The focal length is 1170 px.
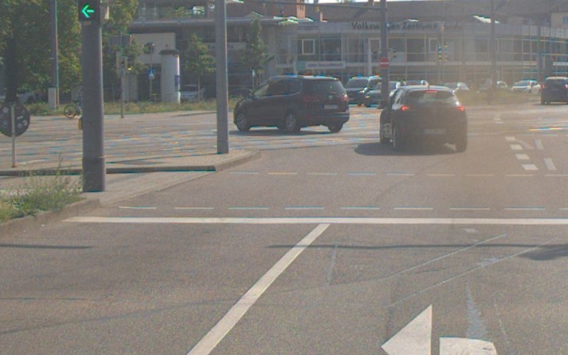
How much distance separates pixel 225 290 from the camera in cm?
886

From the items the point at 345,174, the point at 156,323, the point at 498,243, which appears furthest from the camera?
the point at 345,174

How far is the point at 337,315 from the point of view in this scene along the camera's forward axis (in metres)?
7.92

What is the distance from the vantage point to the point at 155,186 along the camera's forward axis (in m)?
17.7

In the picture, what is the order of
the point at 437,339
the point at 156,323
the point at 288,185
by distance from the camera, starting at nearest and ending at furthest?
the point at 437,339 < the point at 156,323 < the point at 288,185

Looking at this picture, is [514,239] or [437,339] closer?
[437,339]

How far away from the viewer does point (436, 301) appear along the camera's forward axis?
843 centimetres

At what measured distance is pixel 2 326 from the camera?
7.60 meters

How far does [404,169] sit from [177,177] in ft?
14.8

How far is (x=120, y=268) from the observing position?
9877 millimetres

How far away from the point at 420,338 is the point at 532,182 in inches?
473

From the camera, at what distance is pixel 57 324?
7.64 meters

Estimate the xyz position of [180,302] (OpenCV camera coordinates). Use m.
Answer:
(-0.72, 0.83, 8.39)

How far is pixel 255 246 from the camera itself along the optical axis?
11.1m

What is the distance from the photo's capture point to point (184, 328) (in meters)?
7.42

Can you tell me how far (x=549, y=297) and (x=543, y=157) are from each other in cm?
1674

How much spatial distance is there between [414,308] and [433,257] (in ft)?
7.26

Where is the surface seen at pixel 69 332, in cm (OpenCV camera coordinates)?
(-132, 90, 742)

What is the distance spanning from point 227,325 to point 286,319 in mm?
417

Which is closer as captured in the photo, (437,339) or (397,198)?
(437,339)

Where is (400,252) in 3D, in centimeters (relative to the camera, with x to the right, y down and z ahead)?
(107, 66, 1081)

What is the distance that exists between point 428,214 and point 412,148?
44.8 ft

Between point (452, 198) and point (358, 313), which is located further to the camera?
point (452, 198)
